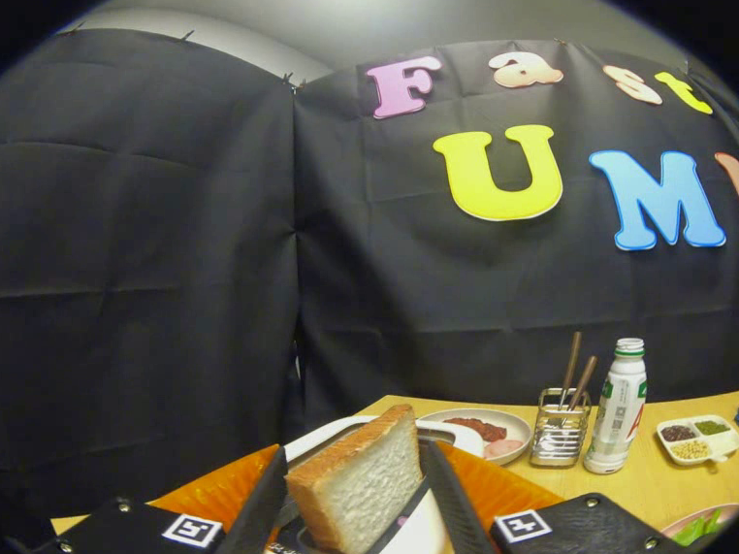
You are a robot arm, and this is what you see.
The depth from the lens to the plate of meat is 43.6 centimeters.
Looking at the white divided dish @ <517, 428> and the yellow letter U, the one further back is the yellow letter U.
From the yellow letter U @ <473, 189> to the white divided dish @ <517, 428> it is 61.4 centimeters.
